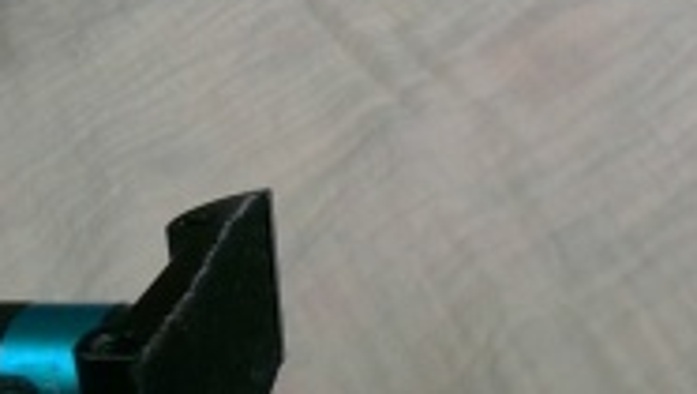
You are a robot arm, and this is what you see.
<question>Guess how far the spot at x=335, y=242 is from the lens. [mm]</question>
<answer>194</answer>
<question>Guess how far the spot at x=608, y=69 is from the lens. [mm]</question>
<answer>205</answer>
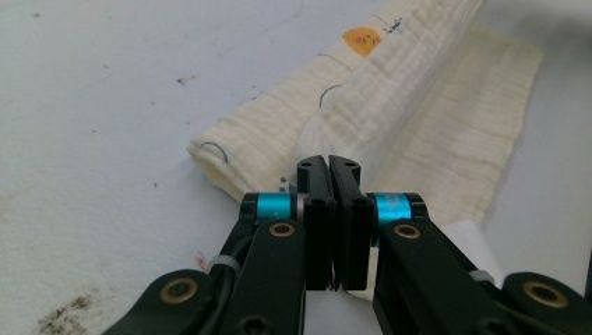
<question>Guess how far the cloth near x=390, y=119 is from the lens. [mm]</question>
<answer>175</answer>
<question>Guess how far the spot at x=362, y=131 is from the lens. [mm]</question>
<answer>167</answer>
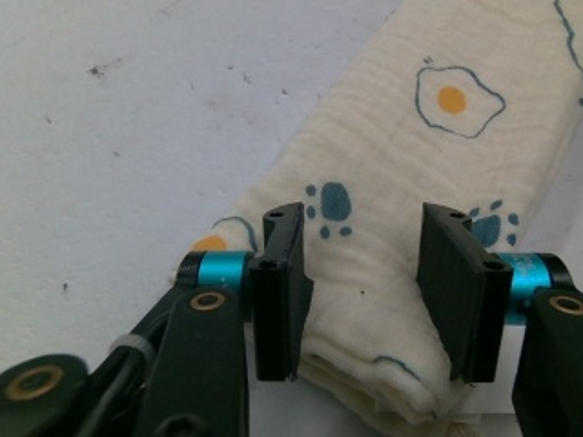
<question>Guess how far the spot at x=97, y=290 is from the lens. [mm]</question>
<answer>121</answer>
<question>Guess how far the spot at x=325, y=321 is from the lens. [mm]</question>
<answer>89</answer>
